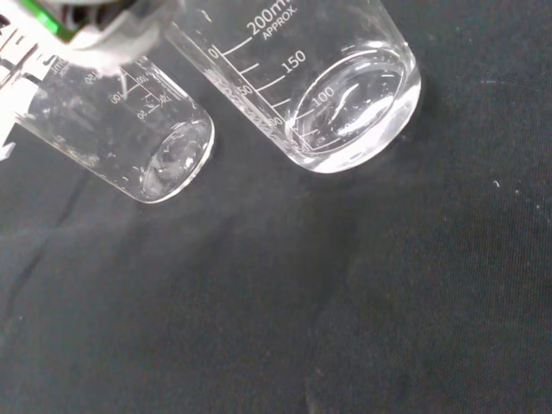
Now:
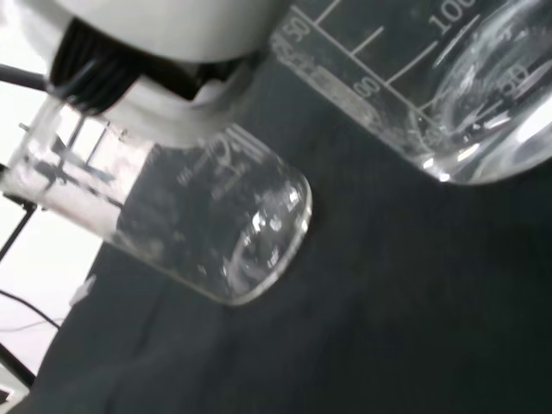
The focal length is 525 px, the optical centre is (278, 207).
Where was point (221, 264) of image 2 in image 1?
[139, 172]
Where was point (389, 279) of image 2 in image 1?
[251, 209]
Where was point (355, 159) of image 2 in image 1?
hidden
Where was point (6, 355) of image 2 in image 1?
out of view
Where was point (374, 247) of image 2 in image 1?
[248, 185]
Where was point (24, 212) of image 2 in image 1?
out of view
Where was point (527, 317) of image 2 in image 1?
[312, 248]
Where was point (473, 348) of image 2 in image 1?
[283, 260]
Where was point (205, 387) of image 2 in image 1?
[118, 258]
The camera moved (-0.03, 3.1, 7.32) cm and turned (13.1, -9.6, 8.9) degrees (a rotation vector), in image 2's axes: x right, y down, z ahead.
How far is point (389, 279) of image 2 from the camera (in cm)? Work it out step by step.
Match in image 1: (251, 209)
Lens distortion: small
Corrected for the turn = (251, 209) rotated by (-13.1, 9.6, -8.9) degrees = (350, 329)
Disparity in y = 329 − 279 = 50 px
Pixels from centre = 329 − 207 = 122 px
Depth = (focal length × move down − pixels from centre × move ahead) / disparity = (525 × 3.1 − 122 × 7.32) / 50 = (1627.5 − 893.04) / 50 = 734.46 / 50 = 14.7 cm
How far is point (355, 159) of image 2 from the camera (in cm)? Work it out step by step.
Match in image 1: hidden, so can't triangulate
Depth ≈ 19.7 cm
